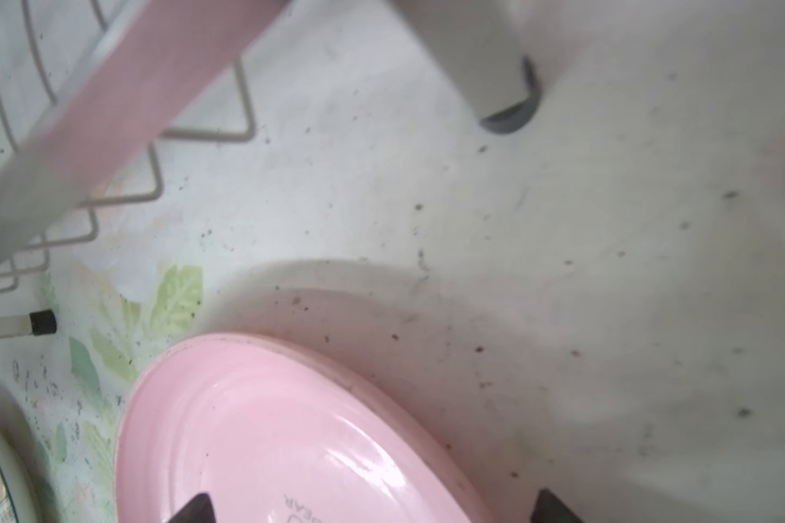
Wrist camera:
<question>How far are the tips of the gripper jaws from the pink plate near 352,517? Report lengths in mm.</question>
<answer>49</answer>
